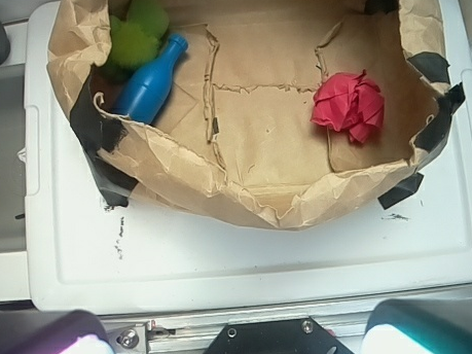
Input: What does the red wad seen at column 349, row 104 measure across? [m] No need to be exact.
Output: roughly 0.05 m
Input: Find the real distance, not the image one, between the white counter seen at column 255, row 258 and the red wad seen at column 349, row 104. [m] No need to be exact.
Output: roughly 0.14 m
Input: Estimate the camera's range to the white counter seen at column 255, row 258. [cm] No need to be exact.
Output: roughly 29 cm
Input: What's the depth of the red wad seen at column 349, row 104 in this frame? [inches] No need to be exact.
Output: roughly 10 in
